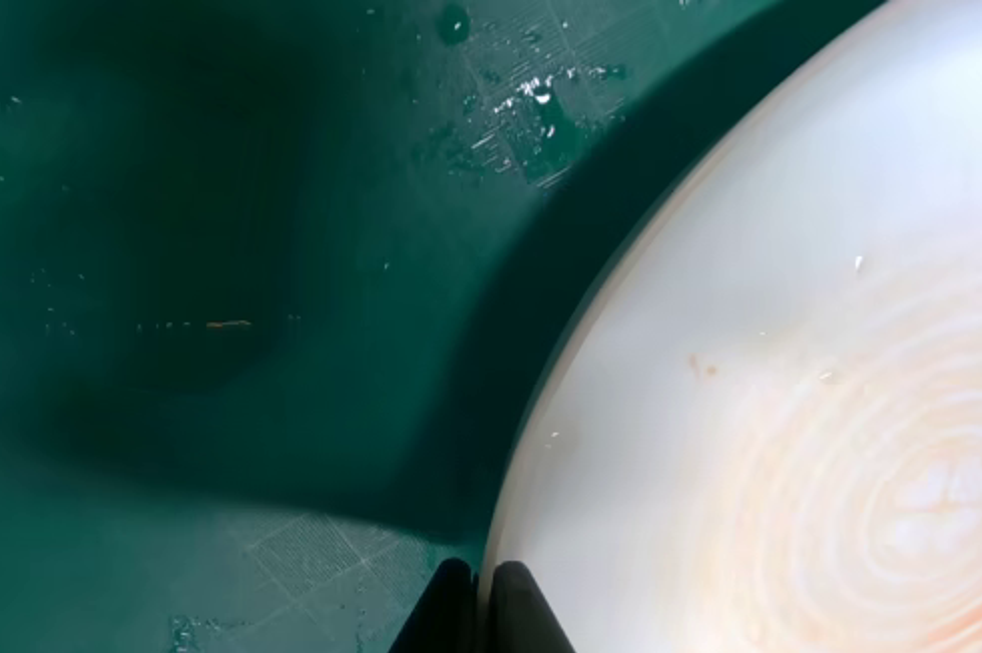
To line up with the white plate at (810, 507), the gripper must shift right.
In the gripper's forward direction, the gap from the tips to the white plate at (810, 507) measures 2.3 centimeters.
